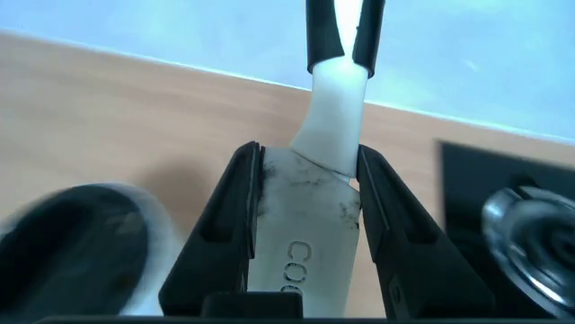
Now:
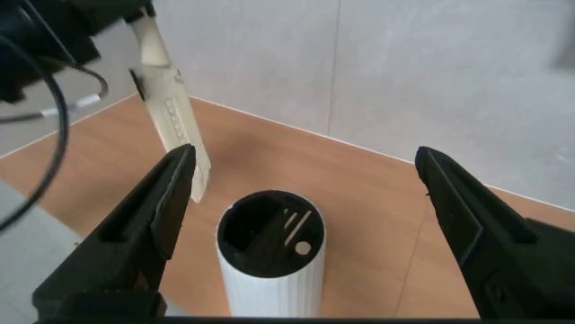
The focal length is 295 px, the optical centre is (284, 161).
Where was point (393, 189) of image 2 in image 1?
hidden
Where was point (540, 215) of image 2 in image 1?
[454, 142]
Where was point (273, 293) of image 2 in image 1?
out of view
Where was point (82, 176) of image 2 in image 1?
out of view
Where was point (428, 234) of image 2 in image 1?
hidden
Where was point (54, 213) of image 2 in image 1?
out of view
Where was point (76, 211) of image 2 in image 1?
out of view
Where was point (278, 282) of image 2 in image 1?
out of view
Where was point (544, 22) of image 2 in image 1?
out of view
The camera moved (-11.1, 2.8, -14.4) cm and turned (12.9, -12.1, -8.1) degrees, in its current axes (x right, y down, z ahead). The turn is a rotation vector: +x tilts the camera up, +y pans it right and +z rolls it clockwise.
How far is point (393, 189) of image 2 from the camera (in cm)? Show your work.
Same point in image 1: hidden, so can't triangulate
Depth by eye ≈ 76.0 cm
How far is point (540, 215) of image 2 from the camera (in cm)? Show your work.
Same point in image 1: (454, 142)
Lens distortion: small
With the camera's turn undone = (454, 142) rotated by (-12.9, 12.1, 8.1) degrees = (552, 245)
Parallax in y = 245 - 215 = 30 px
Pixels from centre = 245 - 161 = 84 px
Depth = (focal length * move down - pixels from centre * move ahead) / parallax = (295 * 2.8 - 84 * (-14.4)) / 30 = (826 - (-1209.6)) / 30 = 2035.6 / 30 = 67.9 cm
